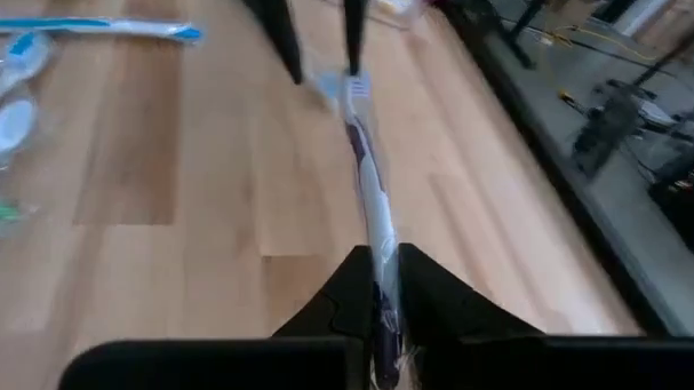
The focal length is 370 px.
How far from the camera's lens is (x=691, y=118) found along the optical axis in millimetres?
2798

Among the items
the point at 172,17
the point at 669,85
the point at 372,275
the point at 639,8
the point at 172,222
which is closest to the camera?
the point at 372,275

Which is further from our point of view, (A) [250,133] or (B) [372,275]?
(A) [250,133]

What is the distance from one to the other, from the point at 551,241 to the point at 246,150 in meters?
0.248

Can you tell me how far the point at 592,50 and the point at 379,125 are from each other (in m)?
4.411

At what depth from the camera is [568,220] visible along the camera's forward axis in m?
0.323

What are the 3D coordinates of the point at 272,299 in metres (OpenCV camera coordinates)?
(-0.038, 0.053, 0.188)

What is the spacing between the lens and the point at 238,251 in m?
0.197

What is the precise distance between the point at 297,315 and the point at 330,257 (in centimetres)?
15.0

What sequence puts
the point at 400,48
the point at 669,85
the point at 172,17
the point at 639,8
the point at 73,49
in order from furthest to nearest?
the point at 639,8 → the point at 669,85 → the point at 400,48 → the point at 172,17 → the point at 73,49

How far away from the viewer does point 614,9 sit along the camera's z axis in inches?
166.97

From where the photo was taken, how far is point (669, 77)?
321.7 cm

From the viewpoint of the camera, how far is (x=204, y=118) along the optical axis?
24.2 centimetres

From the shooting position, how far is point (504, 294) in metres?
0.246

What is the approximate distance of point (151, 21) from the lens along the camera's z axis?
0.279 metres

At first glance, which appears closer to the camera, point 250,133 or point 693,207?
point 250,133

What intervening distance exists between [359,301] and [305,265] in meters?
0.140

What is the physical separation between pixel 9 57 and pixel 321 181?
183 mm

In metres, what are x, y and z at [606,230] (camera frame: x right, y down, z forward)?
(0.218, 0.030, 0.306)

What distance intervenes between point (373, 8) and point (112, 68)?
0.977ft

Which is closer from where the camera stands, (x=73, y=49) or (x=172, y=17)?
(x=73, y=49)

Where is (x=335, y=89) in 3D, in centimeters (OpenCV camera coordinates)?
(-1.0, -8.9, 31.2)

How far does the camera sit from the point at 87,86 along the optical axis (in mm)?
224
